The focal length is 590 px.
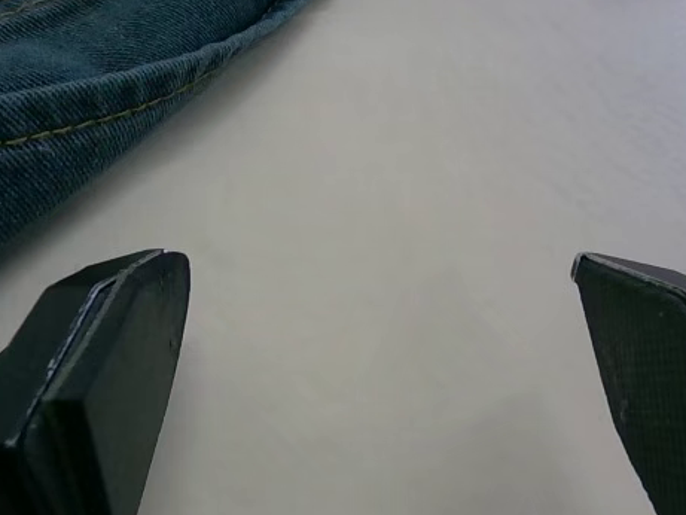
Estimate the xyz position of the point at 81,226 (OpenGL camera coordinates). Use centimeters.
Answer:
(-6.1, 0.7, -13.5)

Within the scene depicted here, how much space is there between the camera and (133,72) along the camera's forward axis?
138 mm

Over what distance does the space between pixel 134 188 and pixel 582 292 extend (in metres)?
0.106

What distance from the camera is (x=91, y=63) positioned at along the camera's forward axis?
0.140 m

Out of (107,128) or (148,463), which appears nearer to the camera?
(148,463)

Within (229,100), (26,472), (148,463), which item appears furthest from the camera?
(229,100)

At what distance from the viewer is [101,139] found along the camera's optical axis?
13.3cm

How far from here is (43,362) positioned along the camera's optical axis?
60mm

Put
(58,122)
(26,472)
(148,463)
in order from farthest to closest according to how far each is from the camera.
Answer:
(58,122), (148,463), (26,472)

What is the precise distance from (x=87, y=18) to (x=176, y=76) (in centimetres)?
2.8

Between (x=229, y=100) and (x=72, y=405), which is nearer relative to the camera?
(x=72, y=405)

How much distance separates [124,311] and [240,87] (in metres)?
0.119

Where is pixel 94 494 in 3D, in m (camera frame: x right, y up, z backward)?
(-0.027, -0.025, -0.061)

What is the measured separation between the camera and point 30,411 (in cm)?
5.5

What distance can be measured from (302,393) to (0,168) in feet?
0.244

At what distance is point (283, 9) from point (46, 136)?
9.6 centimetres

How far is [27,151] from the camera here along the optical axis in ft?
0.379

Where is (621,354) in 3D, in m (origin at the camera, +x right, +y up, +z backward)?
(0.040, -0.014, -0.085)

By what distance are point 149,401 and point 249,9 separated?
0.139m

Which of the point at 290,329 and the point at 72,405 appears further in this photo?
the point at 290,329

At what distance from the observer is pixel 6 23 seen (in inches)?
5.54

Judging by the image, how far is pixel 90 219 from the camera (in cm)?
13.7

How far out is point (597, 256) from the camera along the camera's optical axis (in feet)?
0.304
